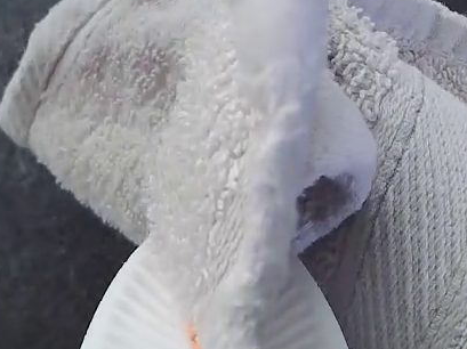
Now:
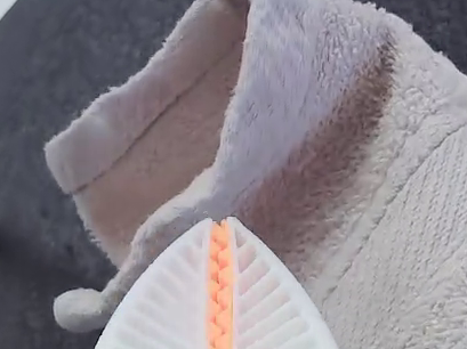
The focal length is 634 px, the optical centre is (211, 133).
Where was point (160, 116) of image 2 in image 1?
moved
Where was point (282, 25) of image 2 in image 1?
moved
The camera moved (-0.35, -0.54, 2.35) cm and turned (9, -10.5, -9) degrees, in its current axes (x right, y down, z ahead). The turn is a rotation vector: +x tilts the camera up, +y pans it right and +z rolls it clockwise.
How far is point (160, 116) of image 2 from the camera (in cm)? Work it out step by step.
Same point in image 1: it moved, so can't triangulate
Estimated depth ~ 15.5 cm
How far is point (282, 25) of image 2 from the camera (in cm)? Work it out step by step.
Same point in image 1: it moved, so can't triangulate
Estimated depth ~ 12.7 cm
